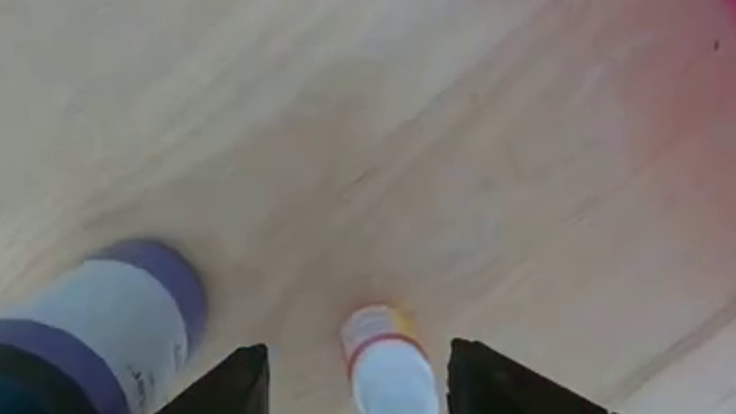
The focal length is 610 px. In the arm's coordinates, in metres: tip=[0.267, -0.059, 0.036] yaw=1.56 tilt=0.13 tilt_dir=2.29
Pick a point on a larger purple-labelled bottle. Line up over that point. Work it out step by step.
Larger purple-labelled bottle: at (60, 368)
Spot straight below the gripper: (323, 286)
Gap right in the picture ~ -0.047 m
Gap up in the picture ~ 0.005 m (measured in the arm's xy plane; from this camera angle, the point appears below the landing spot)
Picture right, in the arm's axes = (cos(yaw), sin(yaw)) = (cos(1.56), sin(1.56)) = (0.011, 1.000)
Picture up, in the arm's axes = (-sin(yaw), cos(yaw)) = (-1.000, 0.011)
Move = gap right * picture right + gap up * picture up = -0.047 * (0.011, 1.000) + 0.005 * (-1.000, 0.011) = (-0.006, -0.047) m
Goal = tip + move = (0.267, -0.059) + (-0.006, -0.047) = (0.261, -0.106) m
Length of the move = sqrt((-0.006)**2 + (-0.047)**2) = 0.047 m
Lined up already (within 0.02 m)? 0.047 >= 0.02, so no
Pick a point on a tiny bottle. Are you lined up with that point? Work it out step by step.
Tiny bottle: at (390, 373)
Spot straight below the gripper: (323, 286)
Gap right in the picture ~ 0.009 m
Gap up in the picture ~ -0.009 m
Picture right, in the arm's axes = (cos(yaw), sin(yaw)) = (cos(1.56), sin(1.56)) = (0.011, 1.000)
Picture up, in the arm's axes = (-sin(yaw), cos(yaw)) = (-1.000, 0.011)
Move = gap right * picture right + gap up * picture up = 0.009 * (0.011, 1.000) + (-0.009) * (-1.000, 0.011) = (0.009, 0.009) m
Goal = tip + move = (0.267, -0.059) + (0.009, 0.009) = (0.276, -0.050) m
Length of the move = sqrt(0.009**2 + 0.009**2) = 0.013 m
Lined up (within 0.02 m)? 0.013 < 0.02, so yes
